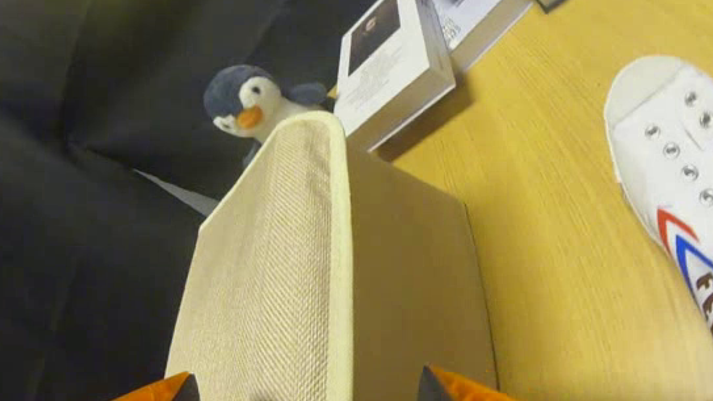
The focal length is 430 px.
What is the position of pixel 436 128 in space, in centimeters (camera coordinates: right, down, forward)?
(8.8, -9.0, 46.0)

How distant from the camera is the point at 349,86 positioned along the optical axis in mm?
540

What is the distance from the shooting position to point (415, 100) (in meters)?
0.426

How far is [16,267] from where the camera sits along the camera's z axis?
26.94 inches

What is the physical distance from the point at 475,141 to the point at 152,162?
37.50 inches

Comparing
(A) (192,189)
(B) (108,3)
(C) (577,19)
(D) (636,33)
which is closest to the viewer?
(D) (636,33)

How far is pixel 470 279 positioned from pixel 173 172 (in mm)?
1015

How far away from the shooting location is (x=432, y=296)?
24.8cm

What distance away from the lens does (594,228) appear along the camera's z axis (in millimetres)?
265

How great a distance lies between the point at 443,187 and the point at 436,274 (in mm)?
171

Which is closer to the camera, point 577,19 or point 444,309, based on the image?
point 444,309

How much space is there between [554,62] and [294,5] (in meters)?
0.596

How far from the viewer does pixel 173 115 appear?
96.3cm

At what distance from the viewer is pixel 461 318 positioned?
265mm

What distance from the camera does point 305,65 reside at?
876 mm

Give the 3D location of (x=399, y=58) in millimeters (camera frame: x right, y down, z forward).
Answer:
(50, -177, 447)

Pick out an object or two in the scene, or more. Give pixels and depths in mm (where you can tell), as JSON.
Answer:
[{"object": "small penguin plush", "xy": [248, 99], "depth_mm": 527}, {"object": "beige fabric storage box", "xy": [315, 274]}, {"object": "white boxed book", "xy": [391, 65], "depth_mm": 457}, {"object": "wooden table", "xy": [573, 299], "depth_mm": 258}]
